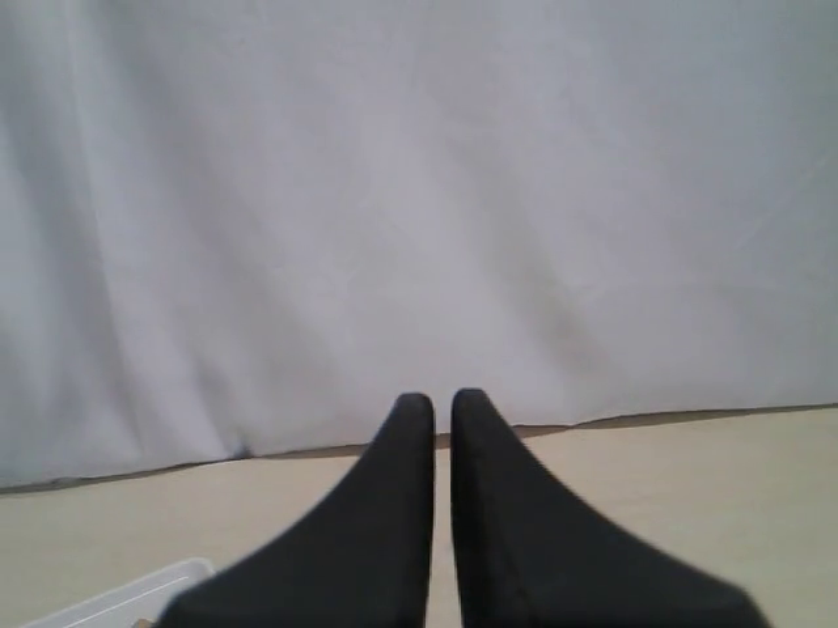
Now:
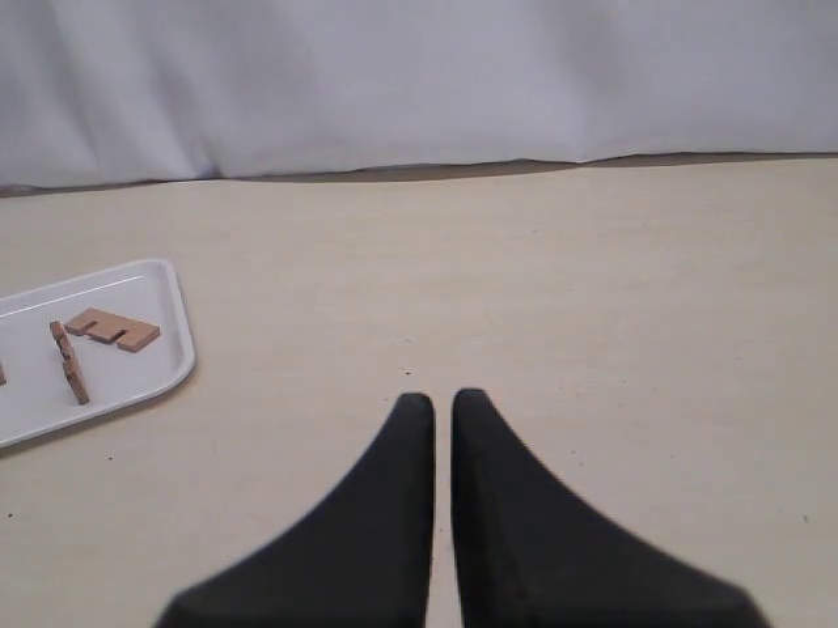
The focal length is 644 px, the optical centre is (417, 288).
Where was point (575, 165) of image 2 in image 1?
[567, 428]
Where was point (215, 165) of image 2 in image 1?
[246, 447]
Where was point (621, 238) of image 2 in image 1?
[614, 507]
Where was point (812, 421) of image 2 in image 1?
out of view
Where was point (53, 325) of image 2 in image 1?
out of view
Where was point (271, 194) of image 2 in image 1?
[297, 471]
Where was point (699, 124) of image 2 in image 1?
[667, 387]
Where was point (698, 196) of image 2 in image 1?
[677, 457]
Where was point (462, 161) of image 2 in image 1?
hidden
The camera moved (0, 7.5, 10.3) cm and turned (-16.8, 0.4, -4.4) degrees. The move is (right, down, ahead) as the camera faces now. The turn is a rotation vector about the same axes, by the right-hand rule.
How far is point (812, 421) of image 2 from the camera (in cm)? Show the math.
In image 1: out of view, so can't triangulate
Depth by eye ≈ 35.7 cm
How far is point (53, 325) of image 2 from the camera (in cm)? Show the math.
In image 1: out of view, so can't triangulate
Depth by eye ≈ 46.6 cm
